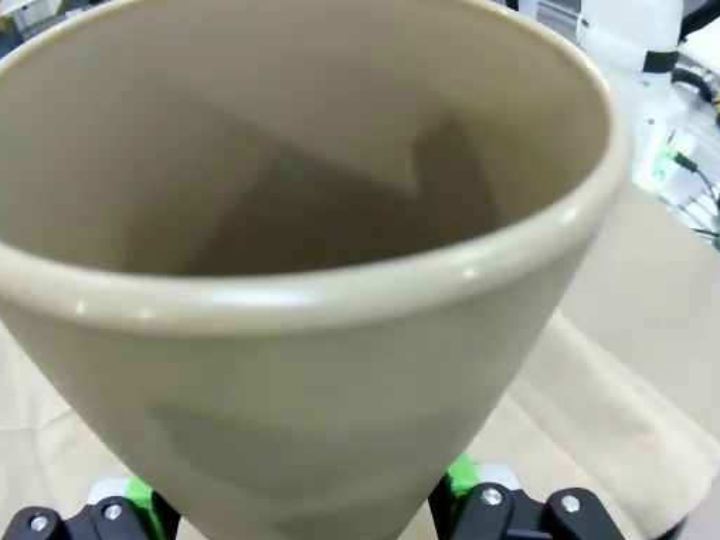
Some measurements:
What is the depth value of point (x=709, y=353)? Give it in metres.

0.240 metres

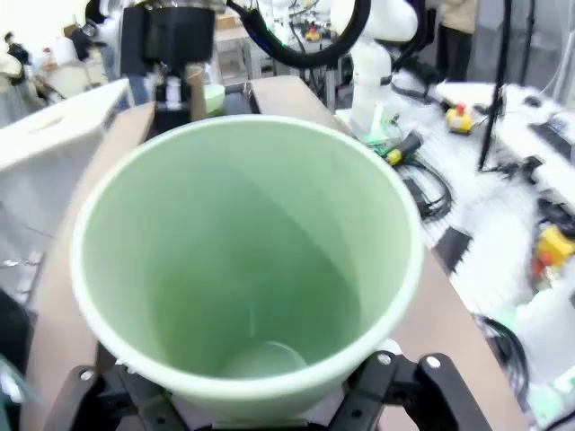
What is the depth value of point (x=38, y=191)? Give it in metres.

1.227 metres

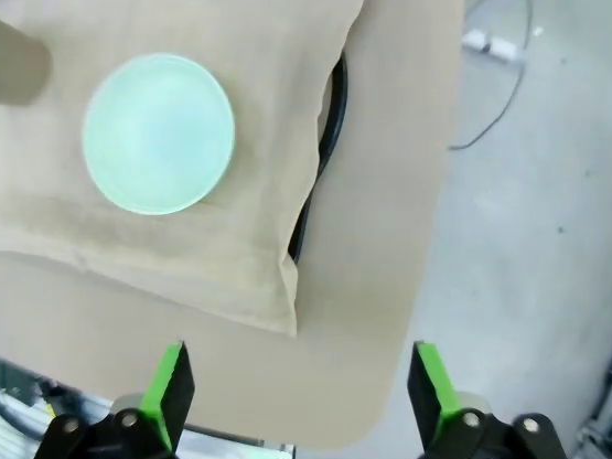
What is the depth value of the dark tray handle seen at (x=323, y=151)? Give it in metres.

0.287 metres

